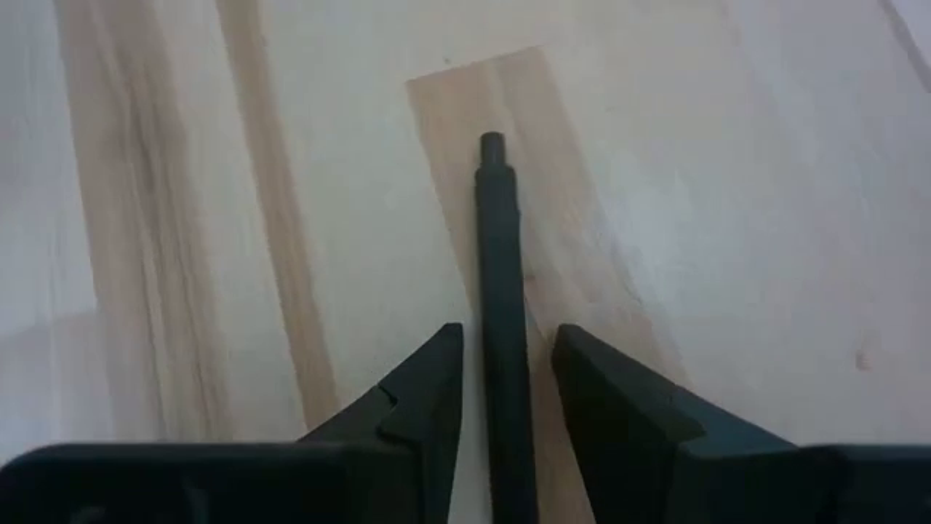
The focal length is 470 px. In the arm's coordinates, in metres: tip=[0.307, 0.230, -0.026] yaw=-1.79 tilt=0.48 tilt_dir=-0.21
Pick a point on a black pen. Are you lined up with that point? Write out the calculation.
Black pen: pixel (502, 293)
Going straight down, the gripper lands at: (512, 345)
Offset right in the image ≈ -0.002 m
Offset up in the image ≈ 0.011 m
Image right, in the arm's axes = (cos(yaw), sin(yaw)) = (cos(-1.79), sin(-1.79)) = (-0.217, -0.976)
Image up, in the arm's axes = (-sin(yaw), cos(yaw)) = (0.976, -0.217)
Move = offset right · image right + offset up · image up = -0.002 · (-0.217, -0.976) + 0.011 · (0.976, -0.217) = (0.011, 0.000) m
Target = tip + move = (0.307, 0.230) + (0.011, 0.000) = (0.318, 0.230) m
Distance to move = √(0.011² + 0.000²) = 0.011 m
Lined up (within 0.02 m)? 0.011 < 0.02, so yes
